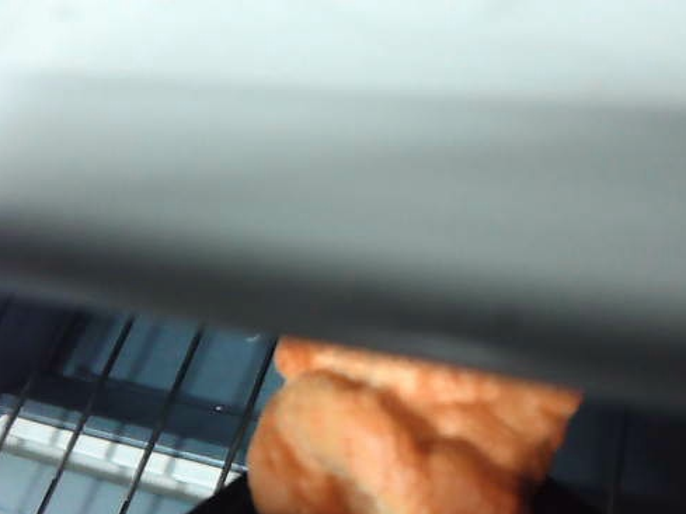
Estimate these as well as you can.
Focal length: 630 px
**Question:** whats the distance gripper tips -> the loaf at 399,492
In mm, please. A rough figure will do.
**Answer:** 34 millimeters in a straight line.

